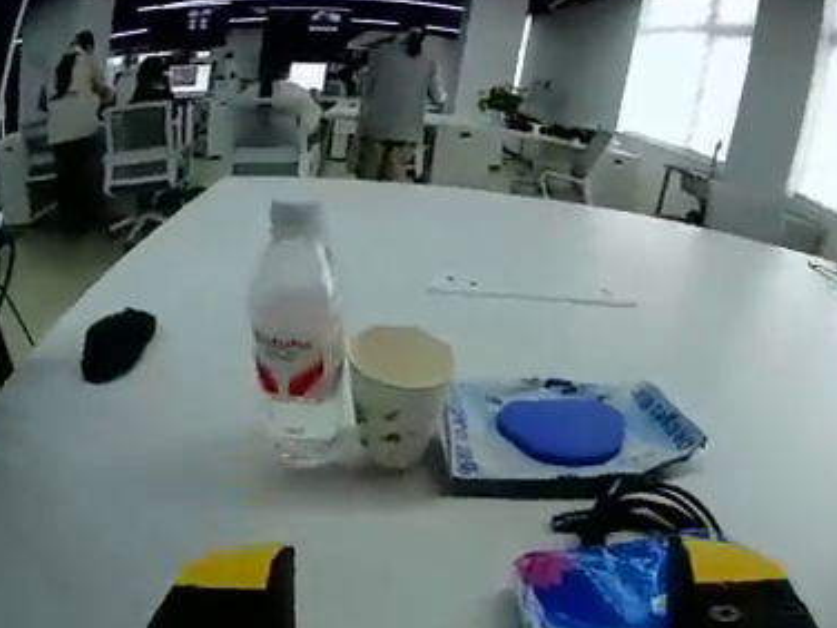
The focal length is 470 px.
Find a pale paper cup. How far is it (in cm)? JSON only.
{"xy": [397, 390], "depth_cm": 26.3}
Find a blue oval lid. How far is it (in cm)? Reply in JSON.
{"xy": [568, 430], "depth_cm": 35.6}
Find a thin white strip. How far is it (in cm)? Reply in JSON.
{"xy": [535, 290], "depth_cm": 61.3}
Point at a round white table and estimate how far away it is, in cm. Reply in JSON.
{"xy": [156, 479], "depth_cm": 24.8}
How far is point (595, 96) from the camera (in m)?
4.685
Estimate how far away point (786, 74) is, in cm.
221.0
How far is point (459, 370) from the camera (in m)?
0.425
